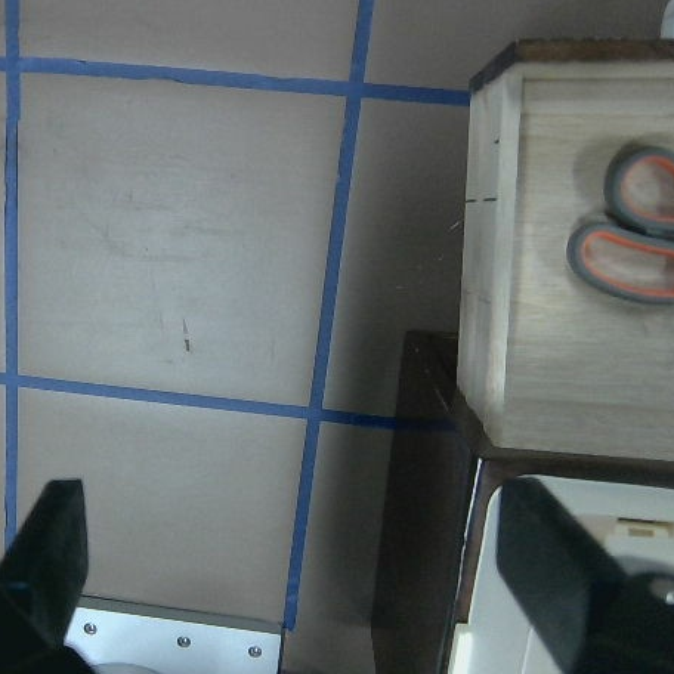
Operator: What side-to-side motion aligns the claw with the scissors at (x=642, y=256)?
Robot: right 8 inches
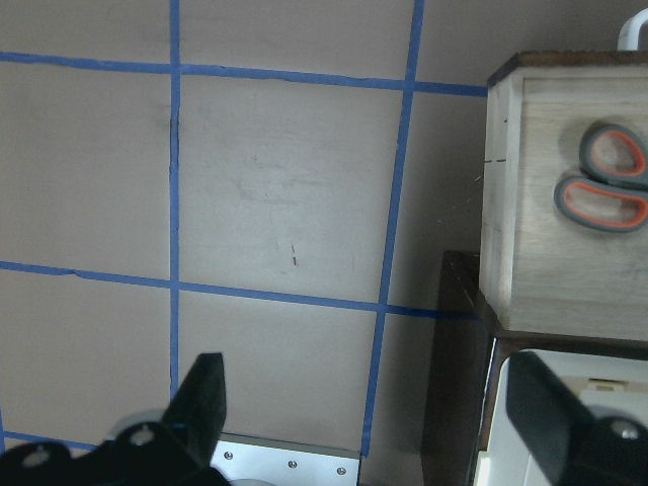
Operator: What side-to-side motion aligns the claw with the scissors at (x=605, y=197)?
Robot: right 8 inches
